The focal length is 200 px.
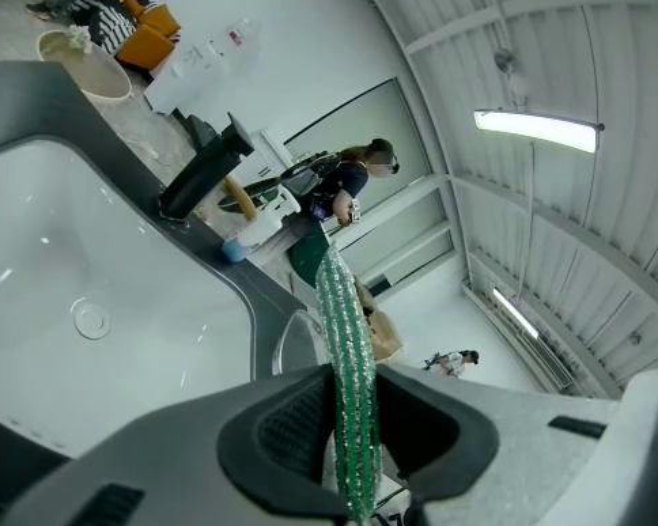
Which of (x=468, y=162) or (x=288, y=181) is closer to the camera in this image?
(x=288, y=181)

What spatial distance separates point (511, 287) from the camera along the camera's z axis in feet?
8.763

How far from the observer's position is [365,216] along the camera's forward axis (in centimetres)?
314.6

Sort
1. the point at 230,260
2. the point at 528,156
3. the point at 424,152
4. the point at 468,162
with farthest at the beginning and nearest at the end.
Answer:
the point at 424,152 → the point at 468,162 → the point at 528,156 → the point at 230,260

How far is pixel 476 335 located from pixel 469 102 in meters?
4.401

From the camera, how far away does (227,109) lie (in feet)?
6.390

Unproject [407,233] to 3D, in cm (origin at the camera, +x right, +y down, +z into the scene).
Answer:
(139.5, -54.7, 350.1)

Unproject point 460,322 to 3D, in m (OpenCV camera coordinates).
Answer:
(3.048, 1.411, 4.126)

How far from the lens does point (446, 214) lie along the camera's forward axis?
3.355 metres

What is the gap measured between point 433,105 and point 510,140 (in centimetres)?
110.6

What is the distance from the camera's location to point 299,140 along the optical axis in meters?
2.393

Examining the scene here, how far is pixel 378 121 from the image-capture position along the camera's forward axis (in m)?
2.411

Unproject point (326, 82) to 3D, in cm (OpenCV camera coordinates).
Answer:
(-7.5, -214.6, 199.5)

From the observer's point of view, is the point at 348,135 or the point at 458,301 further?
the point at 458,301

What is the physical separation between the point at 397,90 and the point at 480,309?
464.8cm

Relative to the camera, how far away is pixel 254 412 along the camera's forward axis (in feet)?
0.217

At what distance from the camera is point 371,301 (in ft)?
10.661

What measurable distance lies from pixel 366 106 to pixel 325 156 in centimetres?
180.6

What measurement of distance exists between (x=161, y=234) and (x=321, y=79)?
2.712 metres

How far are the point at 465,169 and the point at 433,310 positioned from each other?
3.480 metres

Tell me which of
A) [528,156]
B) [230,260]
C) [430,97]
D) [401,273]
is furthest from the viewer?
[401,273]

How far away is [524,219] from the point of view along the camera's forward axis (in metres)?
1.921
